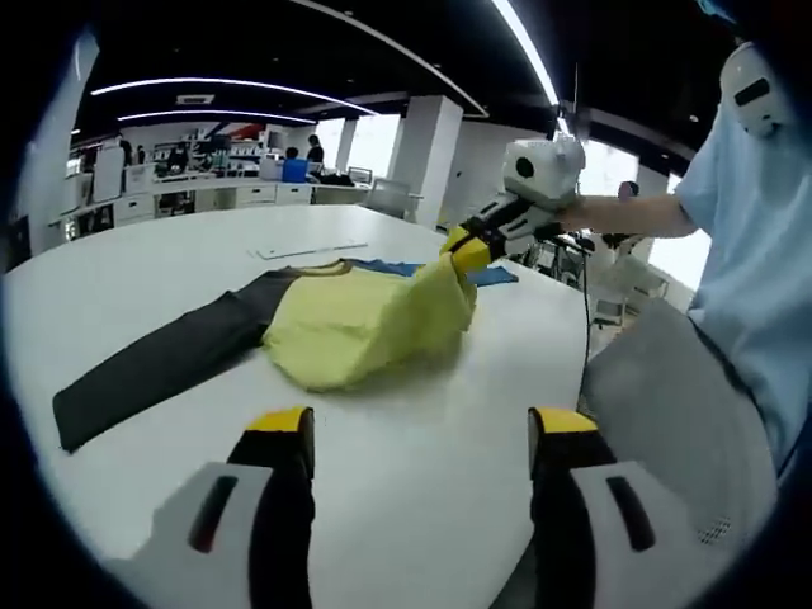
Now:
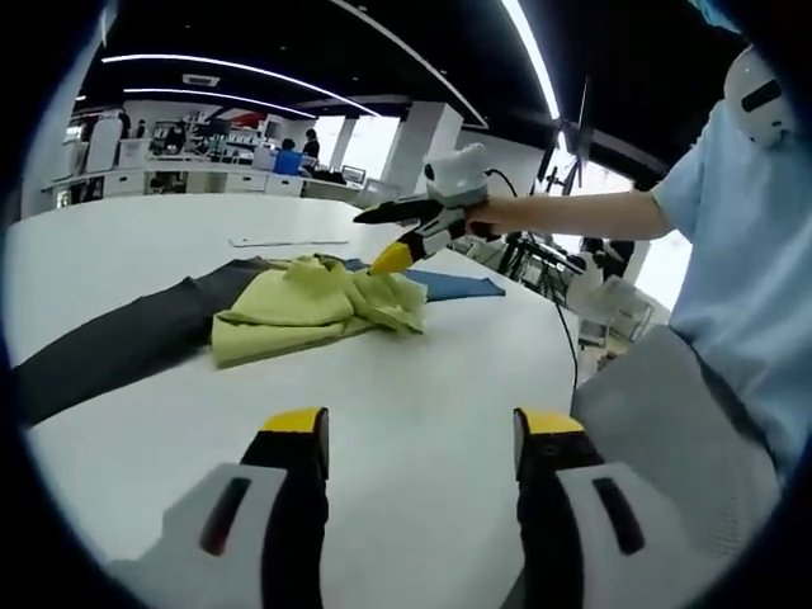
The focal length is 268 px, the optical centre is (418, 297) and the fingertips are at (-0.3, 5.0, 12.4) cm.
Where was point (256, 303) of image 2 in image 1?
[295, 310]
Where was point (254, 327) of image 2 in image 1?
[297, 332]
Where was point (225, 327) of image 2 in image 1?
[272, 333]
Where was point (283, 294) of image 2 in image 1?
[318, 299]
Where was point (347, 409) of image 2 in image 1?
[377, 409]
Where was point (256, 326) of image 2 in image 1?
[299, 331]
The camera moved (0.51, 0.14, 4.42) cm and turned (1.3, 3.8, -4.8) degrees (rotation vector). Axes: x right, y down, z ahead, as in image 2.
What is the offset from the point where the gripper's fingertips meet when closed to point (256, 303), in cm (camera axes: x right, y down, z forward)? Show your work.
Same point in image 1: (295, 310)
Lens distortion: too large to triangulate
Depth by eye ≈ 27.2 cm
Right of the camera ≈ -18.9 cm
Down from the camera ≈ 0.7 cm
Offset = (right, down, depth) − fingertips = (-18.9, 0.7, 27.2) − (-0.3, 5.0, 12.4) = (-18.6, -4.3, 14.8) cm
Between the fingers? no
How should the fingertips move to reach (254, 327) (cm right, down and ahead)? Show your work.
Same point in image 1: (297, 332)
Lens distortion: too large to triangulate
Depth by eye ≈ 22.5 cm
Right of the camera ≈ -16.0 cm
Down from the camera ≈ 2.9 cm
Offset = (right, down, depth) − fingertips = (-16.0, 2.9, 22.5) − (-0.3, 5.0, 12.4) = (-15.7, -2.1, 10.1) cm
Between the fingers? no
